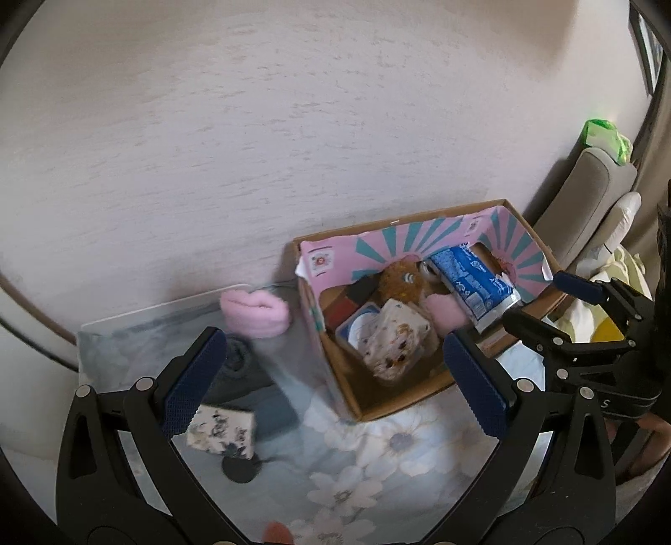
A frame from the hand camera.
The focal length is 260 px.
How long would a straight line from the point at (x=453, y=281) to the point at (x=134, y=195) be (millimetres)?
351

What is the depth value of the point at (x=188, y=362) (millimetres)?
82

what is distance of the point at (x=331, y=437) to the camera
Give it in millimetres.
238

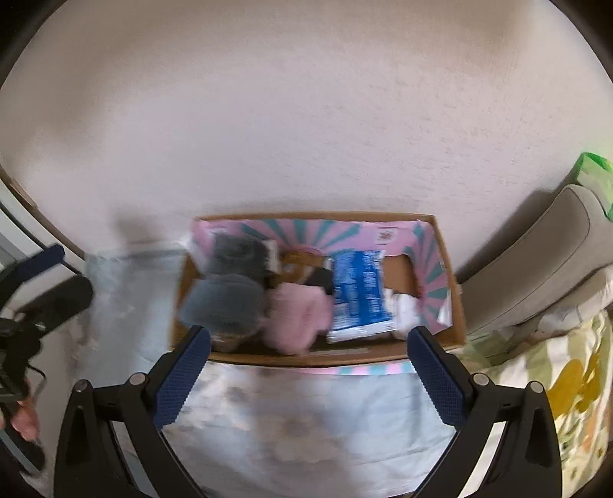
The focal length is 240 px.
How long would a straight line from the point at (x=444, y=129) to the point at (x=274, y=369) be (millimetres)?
369

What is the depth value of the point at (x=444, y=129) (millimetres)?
199

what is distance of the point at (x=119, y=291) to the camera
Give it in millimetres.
363

